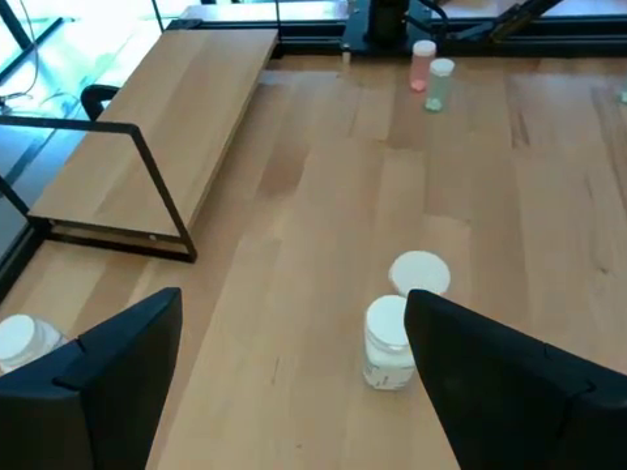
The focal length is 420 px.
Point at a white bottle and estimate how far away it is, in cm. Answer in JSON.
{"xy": [389, 359], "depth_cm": 30.0}
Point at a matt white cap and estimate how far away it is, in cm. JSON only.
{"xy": [442, 65], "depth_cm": 50.5}
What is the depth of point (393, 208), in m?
0.460
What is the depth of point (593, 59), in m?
0.563
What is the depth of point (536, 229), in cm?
41.7
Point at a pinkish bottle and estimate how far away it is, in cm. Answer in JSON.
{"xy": [425, 46], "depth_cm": 53.4}
